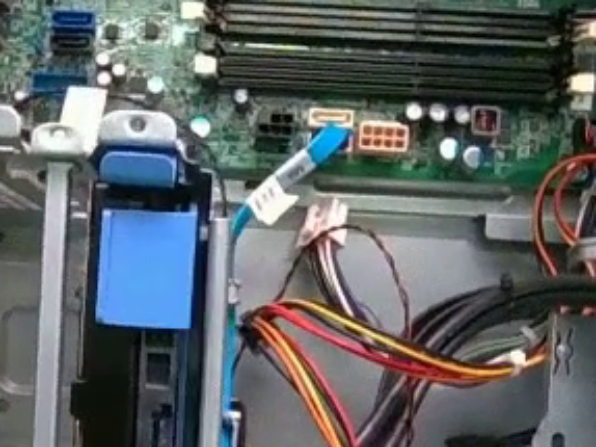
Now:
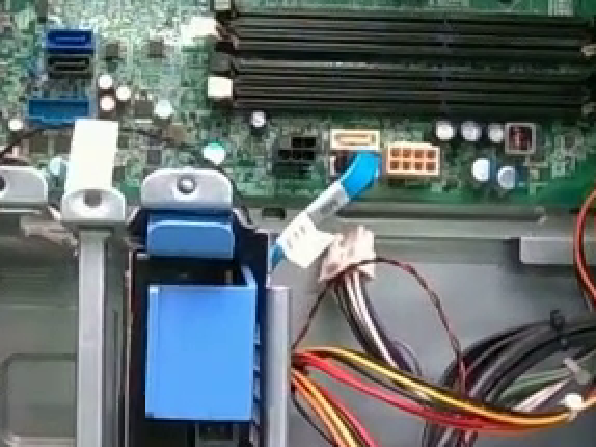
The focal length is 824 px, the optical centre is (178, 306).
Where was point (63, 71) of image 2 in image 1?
[66, 49]
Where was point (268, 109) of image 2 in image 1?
[252, 87]
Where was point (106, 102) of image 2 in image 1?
[103, 78]
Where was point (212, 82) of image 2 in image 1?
[199, 59]
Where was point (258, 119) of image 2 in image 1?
[241, 96]
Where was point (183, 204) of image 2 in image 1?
[136, 141]
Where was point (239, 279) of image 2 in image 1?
[185, 209]
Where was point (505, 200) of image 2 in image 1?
[472, 179]
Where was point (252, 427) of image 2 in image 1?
[189, 337]
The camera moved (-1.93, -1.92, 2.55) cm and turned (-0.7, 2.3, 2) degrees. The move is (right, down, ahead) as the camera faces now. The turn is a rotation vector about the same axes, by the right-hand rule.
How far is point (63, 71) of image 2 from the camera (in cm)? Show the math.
Same point in image 1: (66, 49)
Lens distortion: small
Corrected for the turn = (66, 49) rotated by (0.7, -2.3, -2) degrees = (22, 41)
Parallax in x = 22 − 63 = -41 px
Pixels from centre = 22 − 178 = -156 px
Depth = (focal length × move right − pixels from centre × move ahead) / parallax = (824 × (-1.93) − (-156) × 2.55) / (-41) = (-1590.32 − (-397.8)) / (-41) = -1192.52 / (-41) = 29.1 cm
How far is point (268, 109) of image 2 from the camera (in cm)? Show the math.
Same point in image 1: (252, 87)
Lens distortion: small
Corrected for the turn = (252, 87) rotated by (0.7, -2.3, -2) degrees = (211, 75)
Parallax in x = 211 − 268 = -57 px
Pixels from centre = 211 − 178 = 33 px
Depth = (focal length × move right − pixels from centre × move ahead) / parallax = (824 × (-1.93) − 33 × 2.55) / (-57) = (-1590.32 − 84.15) / (-57) = -1674.47 / (-57) = 29.4 cm
